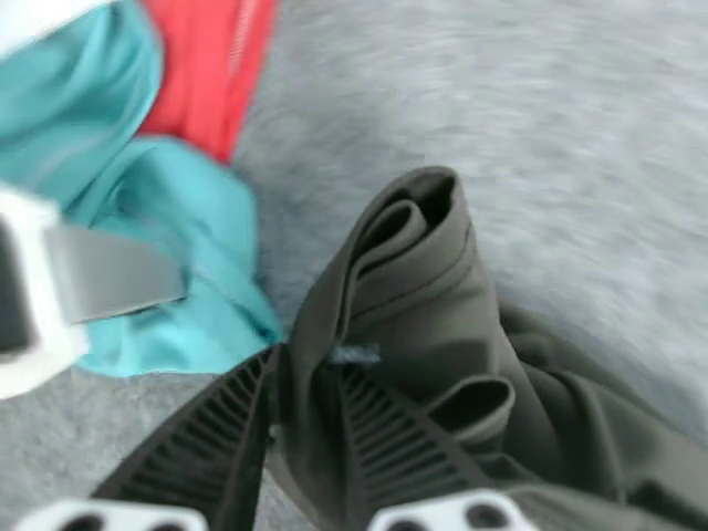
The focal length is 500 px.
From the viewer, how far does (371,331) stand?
0.13m

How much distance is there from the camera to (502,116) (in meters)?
0.23

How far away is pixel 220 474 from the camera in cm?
8.5

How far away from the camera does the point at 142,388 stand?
8.59 inches

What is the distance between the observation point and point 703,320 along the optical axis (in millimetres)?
195

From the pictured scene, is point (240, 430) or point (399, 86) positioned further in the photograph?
point (399, 86)

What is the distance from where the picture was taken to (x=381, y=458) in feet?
0.29

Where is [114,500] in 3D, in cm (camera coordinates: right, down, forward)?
(-3.4, 3.6, 7.4)

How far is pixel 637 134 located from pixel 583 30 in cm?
5.6

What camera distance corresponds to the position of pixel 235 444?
0.09 metres

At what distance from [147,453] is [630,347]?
18.5 cm

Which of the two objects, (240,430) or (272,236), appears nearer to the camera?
(240,430)

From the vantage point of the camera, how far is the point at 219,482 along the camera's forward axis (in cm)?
8.3

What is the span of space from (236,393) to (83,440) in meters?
0.15

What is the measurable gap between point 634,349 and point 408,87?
14.8 cm

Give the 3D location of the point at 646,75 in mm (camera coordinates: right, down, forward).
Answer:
(134, -82, 225)
